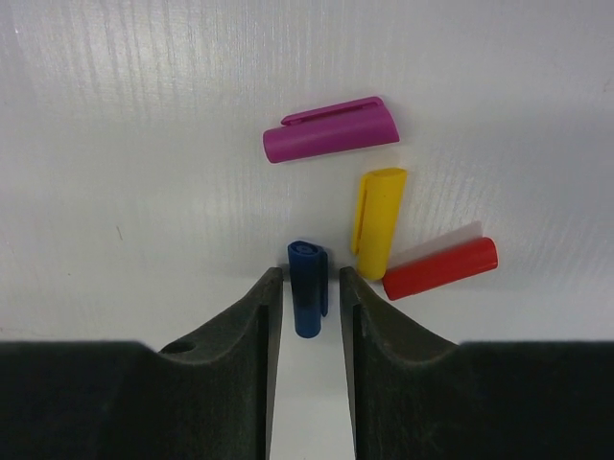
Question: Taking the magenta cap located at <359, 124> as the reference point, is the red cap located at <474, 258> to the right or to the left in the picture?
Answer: right

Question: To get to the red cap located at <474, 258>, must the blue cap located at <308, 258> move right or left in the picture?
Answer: right

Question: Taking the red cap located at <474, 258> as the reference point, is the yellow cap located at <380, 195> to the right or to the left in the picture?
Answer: left

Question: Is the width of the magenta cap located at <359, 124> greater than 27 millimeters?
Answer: no

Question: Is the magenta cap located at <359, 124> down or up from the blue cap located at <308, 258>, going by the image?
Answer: up

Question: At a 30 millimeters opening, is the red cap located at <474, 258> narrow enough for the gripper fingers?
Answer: yes

